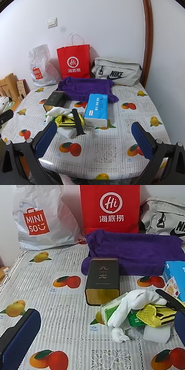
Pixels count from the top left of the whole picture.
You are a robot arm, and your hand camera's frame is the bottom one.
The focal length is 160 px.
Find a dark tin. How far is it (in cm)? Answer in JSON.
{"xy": [102, 281], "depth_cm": 36.9}
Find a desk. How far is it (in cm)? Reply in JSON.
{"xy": [69, 333], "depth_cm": 32.1}
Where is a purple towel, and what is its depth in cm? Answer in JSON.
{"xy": [136, 250], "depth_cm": 59.0}
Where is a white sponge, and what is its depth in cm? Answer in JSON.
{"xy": [156, 335], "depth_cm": 28.0}
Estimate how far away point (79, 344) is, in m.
0.303
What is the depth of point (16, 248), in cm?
77.4
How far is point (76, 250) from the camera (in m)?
0.596
